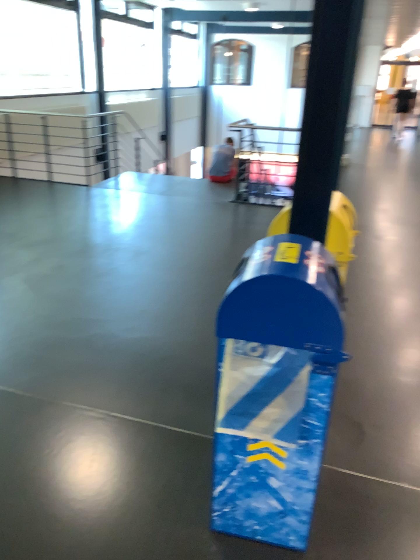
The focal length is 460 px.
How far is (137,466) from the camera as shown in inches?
79.4

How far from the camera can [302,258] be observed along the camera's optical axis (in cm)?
142

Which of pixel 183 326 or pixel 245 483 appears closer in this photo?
pixel 245 483

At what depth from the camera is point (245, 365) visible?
142cm

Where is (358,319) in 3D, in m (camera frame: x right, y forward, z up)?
(1.07, 3.32, -0.33)

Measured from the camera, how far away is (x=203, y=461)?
6.81ft

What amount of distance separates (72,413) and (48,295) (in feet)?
4.62

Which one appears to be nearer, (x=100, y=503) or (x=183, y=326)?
(x=100, y=503)

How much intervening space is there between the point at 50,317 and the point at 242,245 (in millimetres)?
1965

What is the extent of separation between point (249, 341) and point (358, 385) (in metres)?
1.49

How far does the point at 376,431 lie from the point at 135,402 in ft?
3.98

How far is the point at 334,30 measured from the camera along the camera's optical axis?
1564 millimetres

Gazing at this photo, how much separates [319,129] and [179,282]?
2.26 meters

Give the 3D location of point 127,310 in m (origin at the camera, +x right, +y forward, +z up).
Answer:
(-0.59, 3.32, -0.26)

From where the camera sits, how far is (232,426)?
1.53 meters

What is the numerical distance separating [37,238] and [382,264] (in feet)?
11.1

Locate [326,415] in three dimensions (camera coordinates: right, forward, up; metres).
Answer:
(0.36, 1.44, -0.44)

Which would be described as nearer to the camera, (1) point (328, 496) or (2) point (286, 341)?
(2) point (286, 341)

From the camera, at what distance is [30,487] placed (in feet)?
6.20

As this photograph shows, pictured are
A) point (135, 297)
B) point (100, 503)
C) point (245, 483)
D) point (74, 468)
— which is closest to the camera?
point (245, 483)

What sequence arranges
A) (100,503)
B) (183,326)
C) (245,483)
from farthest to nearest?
(183,326), (100,503), (245,483)

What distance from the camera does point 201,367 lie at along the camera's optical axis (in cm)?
274

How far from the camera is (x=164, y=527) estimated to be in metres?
1.74
